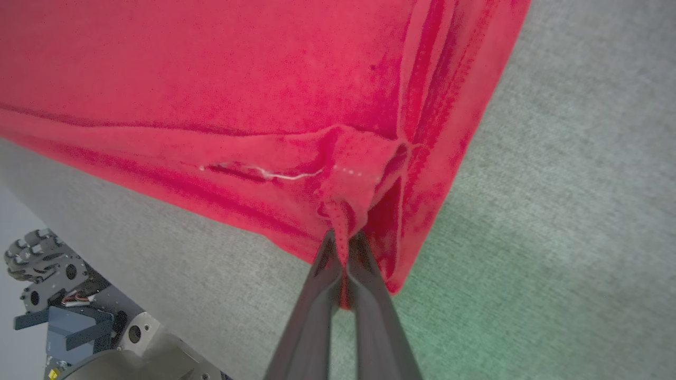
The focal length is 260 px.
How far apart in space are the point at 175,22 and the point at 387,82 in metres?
0.10

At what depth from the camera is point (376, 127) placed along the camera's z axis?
10.0 centimetres

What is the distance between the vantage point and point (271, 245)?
118 millimetres

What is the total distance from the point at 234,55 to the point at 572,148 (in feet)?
0.45

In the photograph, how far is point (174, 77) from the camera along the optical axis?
0.12 meters

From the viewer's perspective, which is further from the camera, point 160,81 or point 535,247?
point 160,81

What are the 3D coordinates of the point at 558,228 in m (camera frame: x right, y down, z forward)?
(0.080, 0.014, 0.093)

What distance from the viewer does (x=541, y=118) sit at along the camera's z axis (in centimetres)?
9.3

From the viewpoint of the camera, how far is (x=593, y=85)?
90mm

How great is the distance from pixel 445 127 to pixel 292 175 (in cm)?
6.1

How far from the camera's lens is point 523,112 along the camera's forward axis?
0.309 feet

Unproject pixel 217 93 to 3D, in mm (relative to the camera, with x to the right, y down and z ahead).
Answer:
(-54, -44, 116)

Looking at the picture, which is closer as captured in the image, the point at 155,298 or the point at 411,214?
the point at 411,214

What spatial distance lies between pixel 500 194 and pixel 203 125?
127 millimetres

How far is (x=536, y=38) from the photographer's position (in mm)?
93

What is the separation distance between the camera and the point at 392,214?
9.6cm
